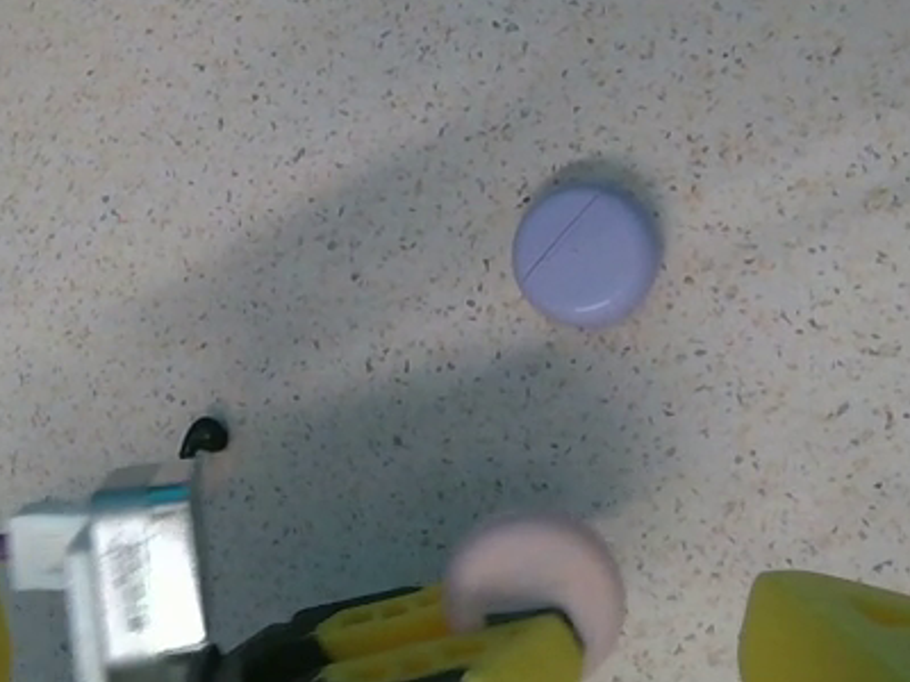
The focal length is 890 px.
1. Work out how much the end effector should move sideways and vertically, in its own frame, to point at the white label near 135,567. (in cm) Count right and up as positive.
-5.3, -7.5
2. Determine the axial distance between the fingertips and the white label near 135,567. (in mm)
85
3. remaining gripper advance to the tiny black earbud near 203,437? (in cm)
23.4
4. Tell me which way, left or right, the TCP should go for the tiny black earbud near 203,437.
left
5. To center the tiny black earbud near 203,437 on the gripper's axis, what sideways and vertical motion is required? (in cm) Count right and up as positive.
-6.6, -14.6
